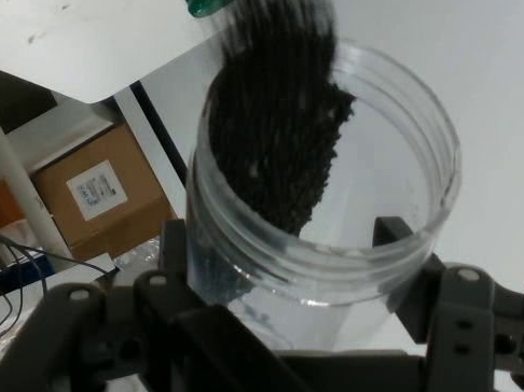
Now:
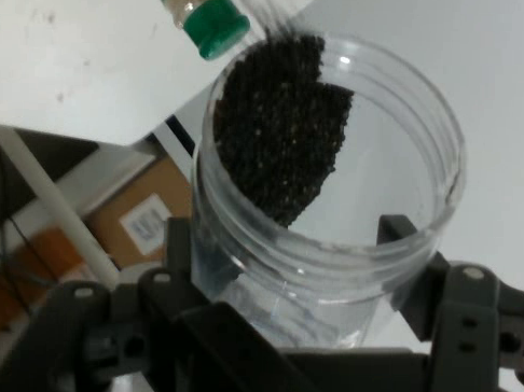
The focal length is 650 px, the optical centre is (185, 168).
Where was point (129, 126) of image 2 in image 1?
[96, 86]
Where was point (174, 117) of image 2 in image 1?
[139, 84]
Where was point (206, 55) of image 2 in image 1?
[194, 11]
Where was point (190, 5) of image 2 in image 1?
out of view
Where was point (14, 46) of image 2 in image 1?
out of view
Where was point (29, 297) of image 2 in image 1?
out of view
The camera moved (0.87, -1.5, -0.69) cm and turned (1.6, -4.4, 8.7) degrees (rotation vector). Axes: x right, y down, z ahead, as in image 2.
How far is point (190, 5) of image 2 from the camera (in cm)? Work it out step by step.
In image 1: out of view, so can't triangulate
Depth ≈ 38.3 cm
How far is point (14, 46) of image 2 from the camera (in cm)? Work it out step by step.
In image 1: out of view, so can't triangulate
Depth ≈ 45.3 cm
